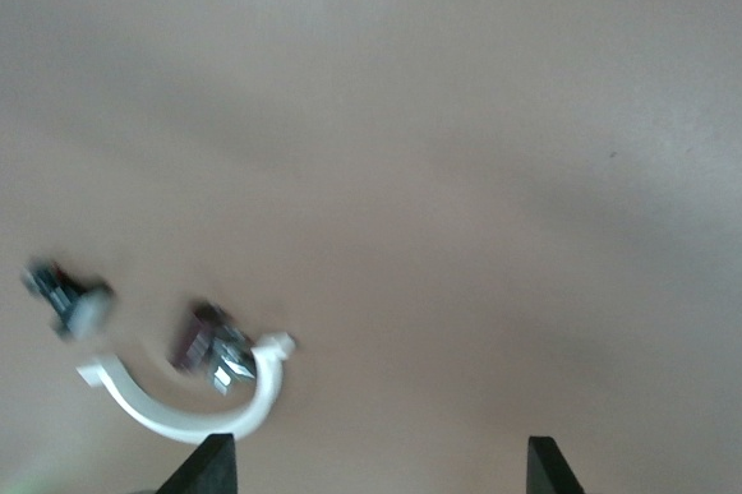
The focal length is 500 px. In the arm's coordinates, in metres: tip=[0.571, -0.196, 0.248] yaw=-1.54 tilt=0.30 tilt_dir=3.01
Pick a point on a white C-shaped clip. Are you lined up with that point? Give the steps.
White C-shaped clip: pixel (106, 372)
Where the gripper would land: (414, 236)
Error right in the picture ≈ -0.285 m
Error up in the picture ≈ -0.126 m
Picture right, in the arm's axes = (cos(yaw), sin(yaw)) = (cos(-1.54), sin(-1.54)) = (0.031, -1.000)
Picture up, in the arm's axes = (-sin(yaw), cos(yaw)) = (1.000, 0.031)
Move = error right × picture right + error up × picture up = -0.285 × (0.031, -1.000) + (-0.126) × (1.000, 0.031) = (-0.135, 0.281) m
Goal = tip + move = (0.571, -0.196) + (-0.135, 0.281) = (0.436, 0.085) m
Length of the move = √((-0.135)² + 0.281²) = 0.312 m
Lined up (within 0.02 m)? 0.312 ≥ 0.02, so no
